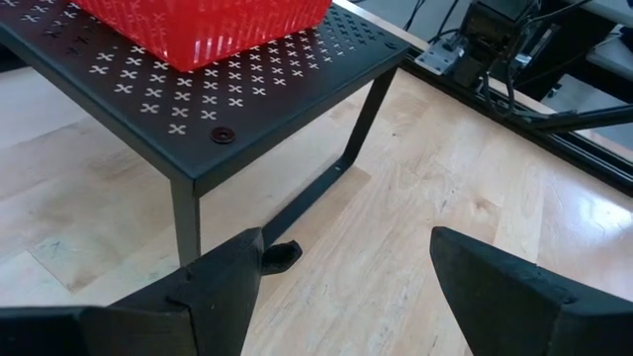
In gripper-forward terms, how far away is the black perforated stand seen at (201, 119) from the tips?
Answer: 1.3 inches
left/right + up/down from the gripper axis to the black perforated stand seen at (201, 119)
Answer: 2.3 inches left / 1.4 inches up
